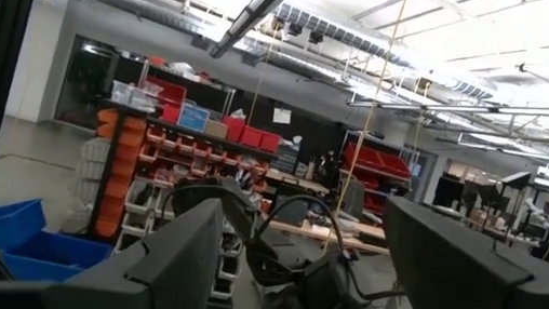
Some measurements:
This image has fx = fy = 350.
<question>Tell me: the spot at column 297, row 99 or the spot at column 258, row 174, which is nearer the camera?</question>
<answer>the spot at column 258, row 174</answer>
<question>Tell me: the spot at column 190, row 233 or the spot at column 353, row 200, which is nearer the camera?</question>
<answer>the spot at column 190, row 233</answer>
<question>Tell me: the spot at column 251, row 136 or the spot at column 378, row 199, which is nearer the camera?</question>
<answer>the spot at column 251, row 136</answer>
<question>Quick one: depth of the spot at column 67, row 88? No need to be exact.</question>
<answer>approximately 5.3 meters</answer>
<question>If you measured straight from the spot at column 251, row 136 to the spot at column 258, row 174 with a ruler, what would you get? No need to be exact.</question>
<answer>approximately 0.3 meters</answer>
